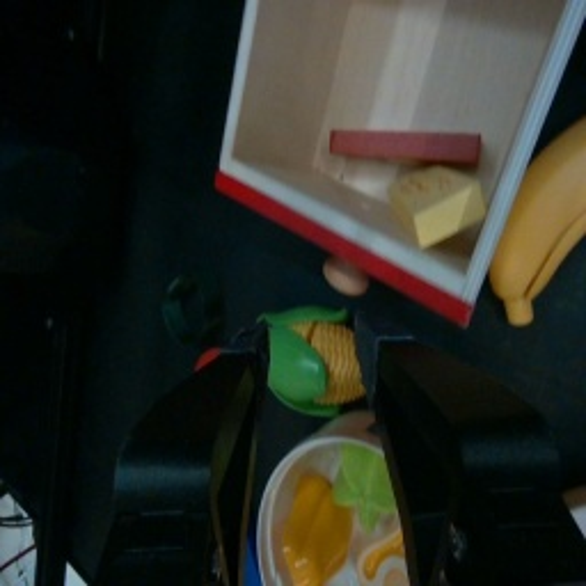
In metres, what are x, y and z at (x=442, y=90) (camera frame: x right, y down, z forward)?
(0.088, -0.089, 0.208)

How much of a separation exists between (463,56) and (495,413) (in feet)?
0.597

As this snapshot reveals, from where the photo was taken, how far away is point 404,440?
0.113m

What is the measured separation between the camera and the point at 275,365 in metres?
0.226

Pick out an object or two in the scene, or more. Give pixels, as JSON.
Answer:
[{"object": "drawer", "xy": [390, 149]}]

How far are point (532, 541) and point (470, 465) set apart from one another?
0.044ft

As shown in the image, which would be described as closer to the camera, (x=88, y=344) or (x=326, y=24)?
(x=326, y=24)

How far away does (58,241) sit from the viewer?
0.295 m

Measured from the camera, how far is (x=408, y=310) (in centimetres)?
22.8

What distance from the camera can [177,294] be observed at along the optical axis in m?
0.296

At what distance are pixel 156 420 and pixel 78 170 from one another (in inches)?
10.79

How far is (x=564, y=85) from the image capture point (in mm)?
185

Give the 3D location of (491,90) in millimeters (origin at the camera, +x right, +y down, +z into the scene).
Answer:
(109, -84, 196)

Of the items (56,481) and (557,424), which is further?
(56,481)

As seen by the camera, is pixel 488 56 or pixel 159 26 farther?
pixel 159 26

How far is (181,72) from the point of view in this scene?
297 millimetres

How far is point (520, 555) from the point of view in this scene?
0.064 metres

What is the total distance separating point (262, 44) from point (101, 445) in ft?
1.137
